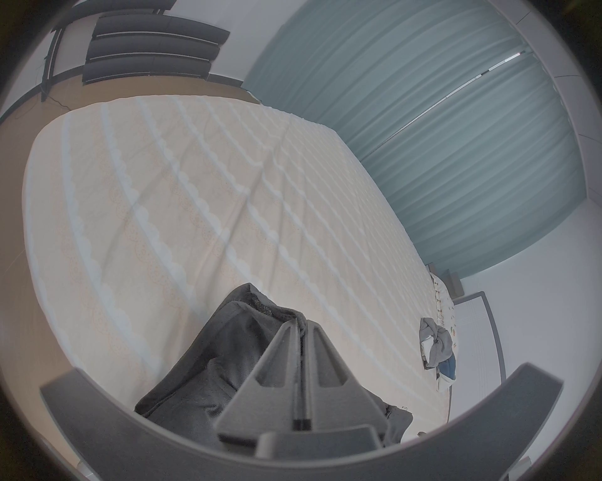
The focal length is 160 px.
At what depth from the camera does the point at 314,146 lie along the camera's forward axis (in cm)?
59.9

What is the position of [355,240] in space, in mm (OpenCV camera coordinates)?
(160, 0, 457)

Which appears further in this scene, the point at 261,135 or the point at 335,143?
the point at 335,143

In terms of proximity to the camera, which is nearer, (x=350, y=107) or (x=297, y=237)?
(x=297, y=237)

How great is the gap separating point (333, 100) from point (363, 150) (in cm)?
58.4

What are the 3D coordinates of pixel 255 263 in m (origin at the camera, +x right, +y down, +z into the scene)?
(-0.062, 0.032, 0.223)

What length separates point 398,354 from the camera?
36.8 cm

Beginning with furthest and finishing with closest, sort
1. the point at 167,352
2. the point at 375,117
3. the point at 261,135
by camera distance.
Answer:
the point at 375,117
the point at 261,135
the point at 167,352

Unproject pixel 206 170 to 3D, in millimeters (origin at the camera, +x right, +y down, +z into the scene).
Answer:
(-153, -115, 232)

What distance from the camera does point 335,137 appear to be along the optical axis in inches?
37.92

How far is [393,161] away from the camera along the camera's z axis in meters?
1.26

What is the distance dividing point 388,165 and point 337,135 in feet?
1.92

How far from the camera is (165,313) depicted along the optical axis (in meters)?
0.13

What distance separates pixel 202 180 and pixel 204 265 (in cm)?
13.5

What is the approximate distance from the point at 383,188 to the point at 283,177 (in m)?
1.38

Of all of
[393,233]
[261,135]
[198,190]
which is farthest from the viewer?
[393,233]

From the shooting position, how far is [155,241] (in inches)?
5.74

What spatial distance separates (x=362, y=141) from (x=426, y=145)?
0.58 meters

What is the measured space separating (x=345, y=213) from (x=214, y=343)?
463mm

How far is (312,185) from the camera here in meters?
0.43

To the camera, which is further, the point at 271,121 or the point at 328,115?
the point at 328,115

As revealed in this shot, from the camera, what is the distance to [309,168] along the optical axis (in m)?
0.47

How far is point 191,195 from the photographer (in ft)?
0.65
